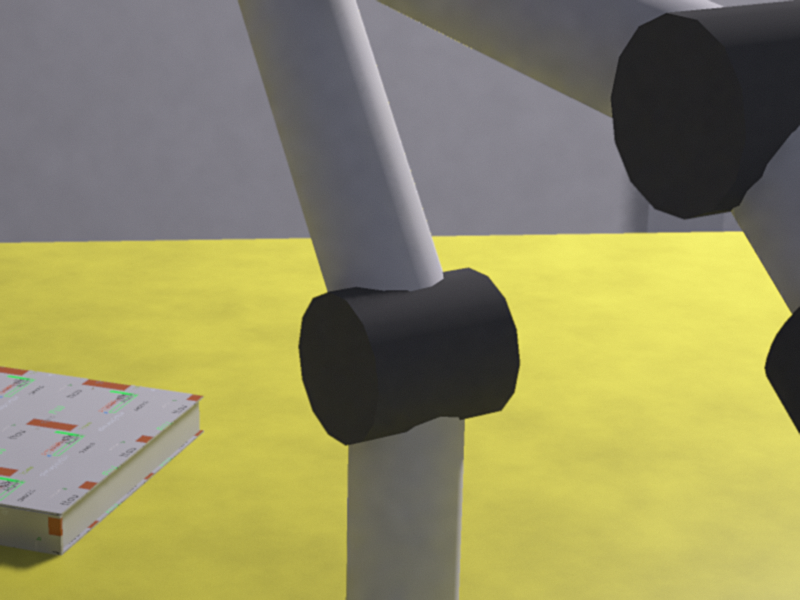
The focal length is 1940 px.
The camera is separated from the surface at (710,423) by 107.9 centimeters.
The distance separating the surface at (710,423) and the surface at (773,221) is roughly 56.4 centimeters.
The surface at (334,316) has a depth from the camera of 70.9 centimeters.
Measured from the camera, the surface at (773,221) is 52.6 centimeters away.
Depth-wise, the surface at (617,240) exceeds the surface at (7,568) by 52.8 centimeters.
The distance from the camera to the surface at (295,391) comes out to 111.1 centimeters.
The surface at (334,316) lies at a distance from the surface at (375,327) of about 2.2 centimeters.
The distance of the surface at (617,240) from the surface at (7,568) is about 64.9 centimeters.
